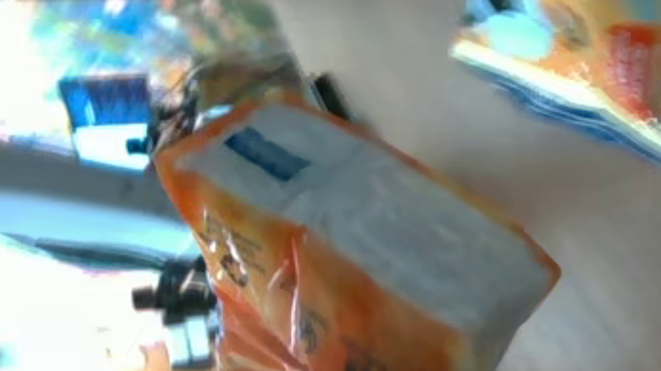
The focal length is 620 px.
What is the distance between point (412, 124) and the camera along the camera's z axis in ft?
1.56

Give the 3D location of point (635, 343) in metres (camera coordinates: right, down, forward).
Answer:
(0.134, 0.070, 0.261)

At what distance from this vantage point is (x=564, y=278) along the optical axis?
30.7 centimetres

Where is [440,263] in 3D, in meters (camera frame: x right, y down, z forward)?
(0.012, 0.009, 0.068)

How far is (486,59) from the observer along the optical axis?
259 millimetres

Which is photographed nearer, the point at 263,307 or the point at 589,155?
the point at 263,307

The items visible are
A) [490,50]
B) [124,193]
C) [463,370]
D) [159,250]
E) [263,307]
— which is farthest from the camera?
[159,250]

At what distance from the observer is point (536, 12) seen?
0.20m

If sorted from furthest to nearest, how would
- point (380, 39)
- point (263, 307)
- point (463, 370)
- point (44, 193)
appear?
point (380, 39)
point (44, 193)
point (263, 307)
point (463, 370)

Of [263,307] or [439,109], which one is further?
[439,109]

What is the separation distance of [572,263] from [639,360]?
5.6cm

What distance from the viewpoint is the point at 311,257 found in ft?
0.23

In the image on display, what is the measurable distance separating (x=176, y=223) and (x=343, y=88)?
246 millimetres

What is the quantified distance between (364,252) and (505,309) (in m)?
0.02

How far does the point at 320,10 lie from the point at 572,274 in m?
0.47

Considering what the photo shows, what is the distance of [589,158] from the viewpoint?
0.903ft

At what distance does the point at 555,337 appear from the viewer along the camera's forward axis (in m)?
0.32

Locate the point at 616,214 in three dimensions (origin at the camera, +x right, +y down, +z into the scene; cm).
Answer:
(12.6, 1.3, 26.3)

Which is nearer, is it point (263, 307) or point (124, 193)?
point (263, 307)

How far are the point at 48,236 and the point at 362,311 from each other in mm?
420

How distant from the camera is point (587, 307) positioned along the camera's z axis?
0.29 meters

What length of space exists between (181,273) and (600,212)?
0.34 meters

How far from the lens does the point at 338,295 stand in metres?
0.07
